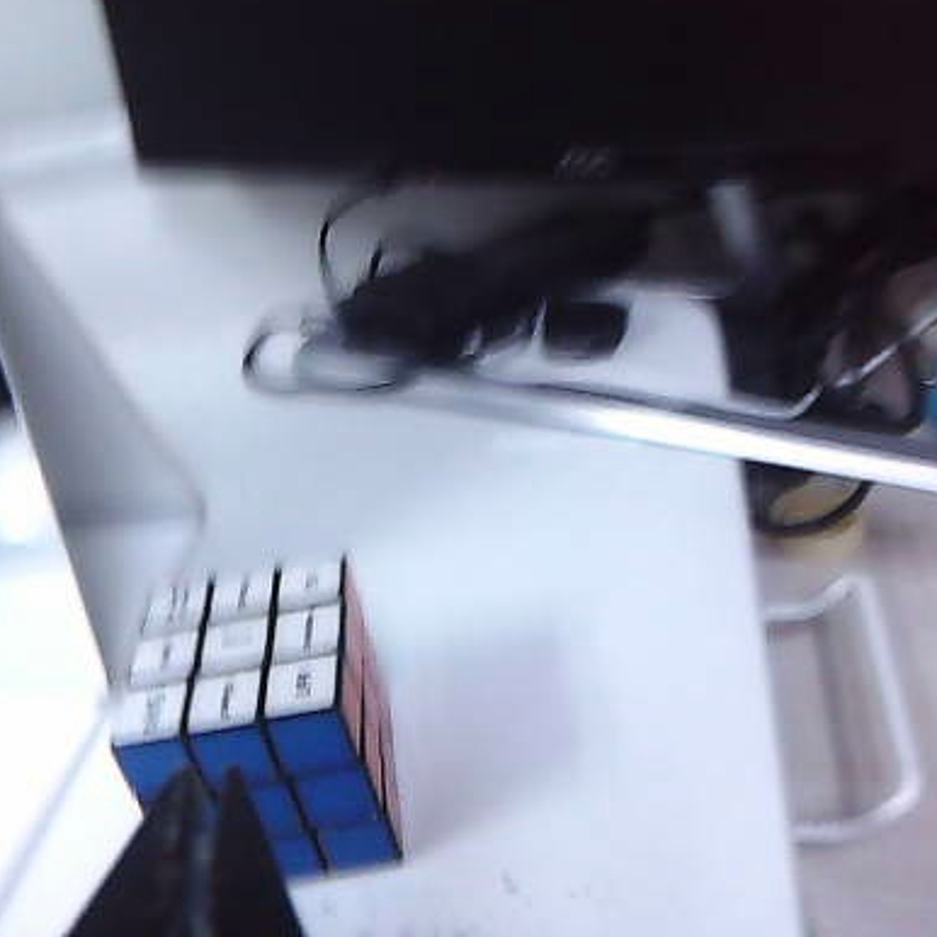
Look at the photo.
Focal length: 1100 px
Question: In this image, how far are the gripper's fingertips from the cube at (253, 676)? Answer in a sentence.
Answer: Distance from the claw tips to the cube at (253, 676) is estimated at 17.6 centimeters.

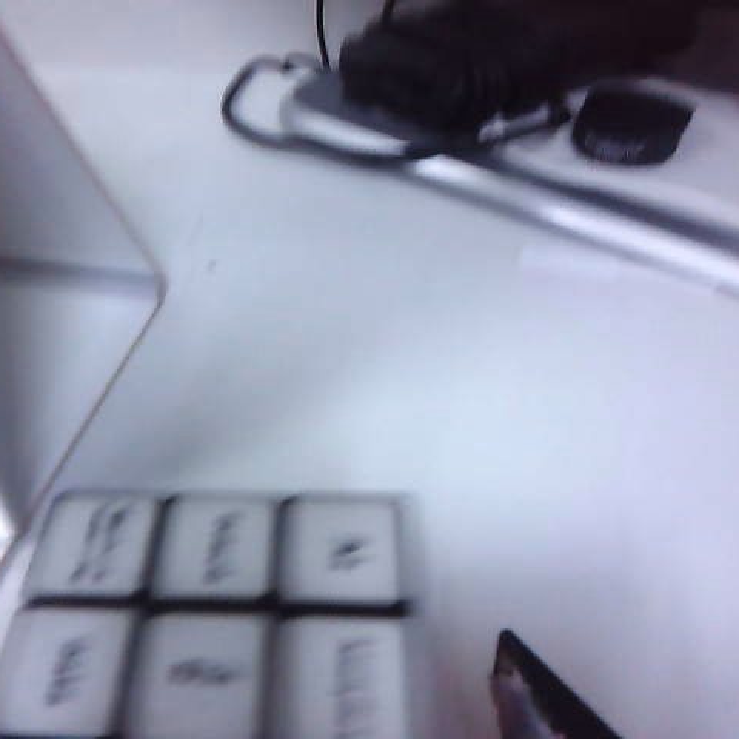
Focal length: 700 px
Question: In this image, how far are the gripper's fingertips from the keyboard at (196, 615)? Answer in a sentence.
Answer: Distance from the claw tips to the keyboard is estimated at 0.5 centimeters.

